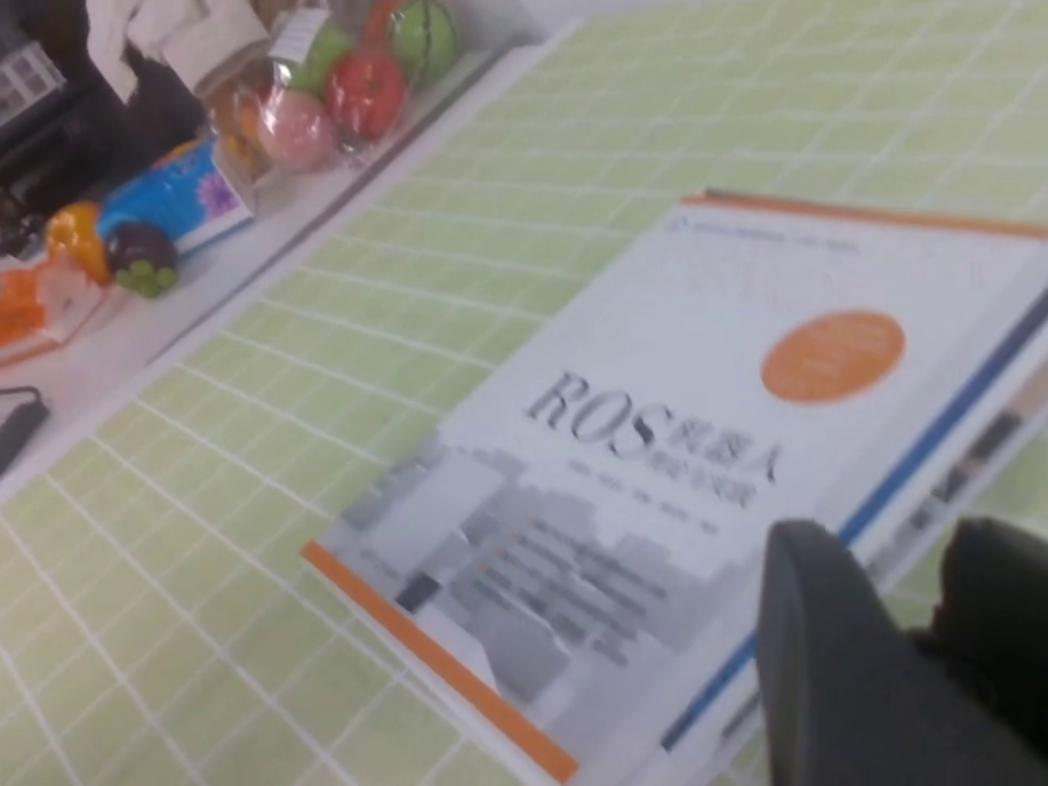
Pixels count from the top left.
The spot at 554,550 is 3.3 cm above the tabletop.
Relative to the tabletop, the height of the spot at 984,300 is 3.2 cm.
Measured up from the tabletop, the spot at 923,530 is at 0.0 cm.
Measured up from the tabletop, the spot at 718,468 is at 3.3 cm.
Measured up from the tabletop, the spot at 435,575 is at 3.3 cm.
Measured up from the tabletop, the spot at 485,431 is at 3.4 cm.
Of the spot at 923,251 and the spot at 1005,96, the spot at 1005,96 is lower.
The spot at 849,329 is 3.3 cm above the tabletop.
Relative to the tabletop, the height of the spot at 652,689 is 2.8 cm.
